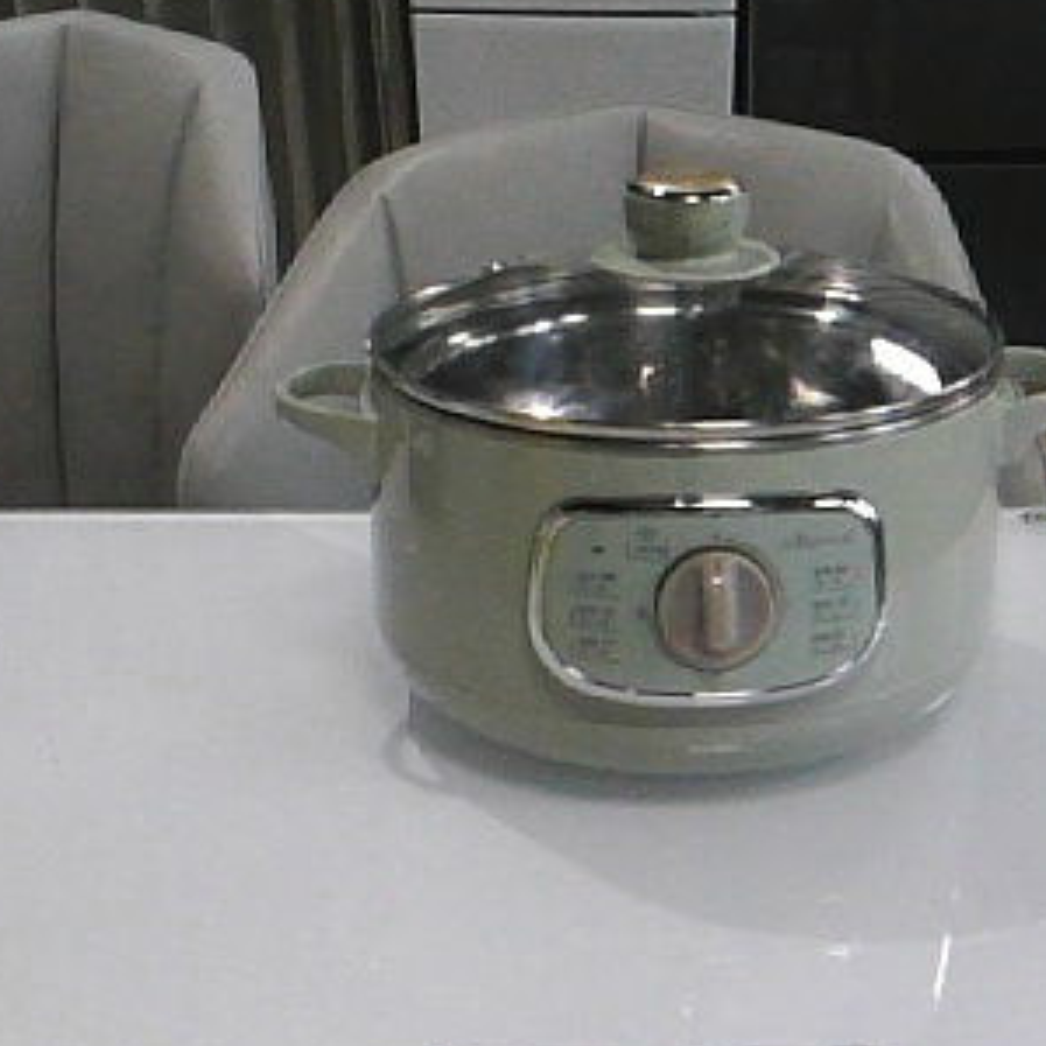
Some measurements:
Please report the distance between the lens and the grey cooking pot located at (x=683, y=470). Estimated at 55.6 cm.
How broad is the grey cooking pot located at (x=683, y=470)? Roughly 25.0 cm.
